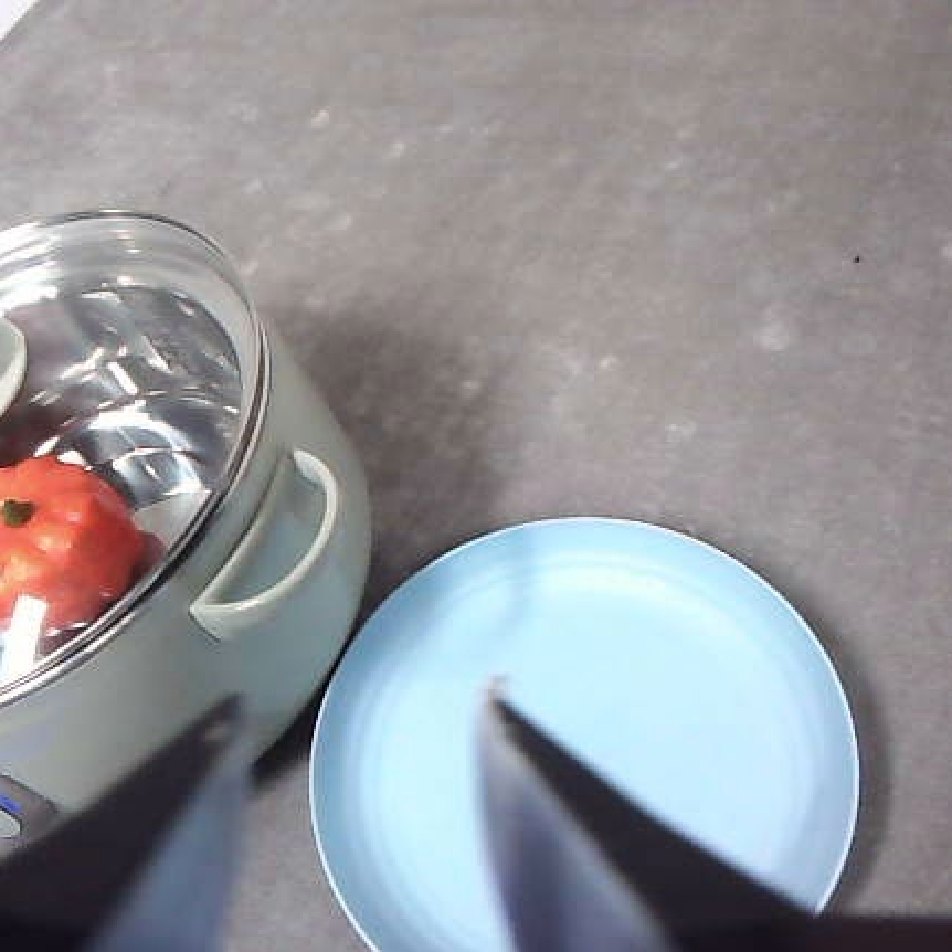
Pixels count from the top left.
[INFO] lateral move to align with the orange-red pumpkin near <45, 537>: 129 millimeters to the left
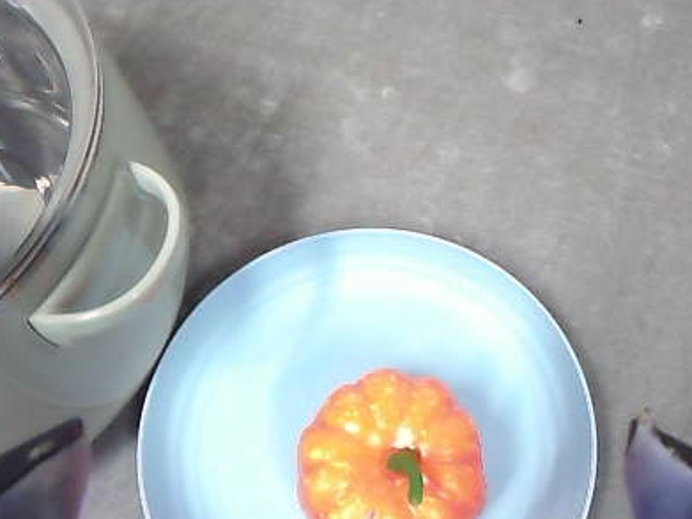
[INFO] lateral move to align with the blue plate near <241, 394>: 57 millimeters to the left
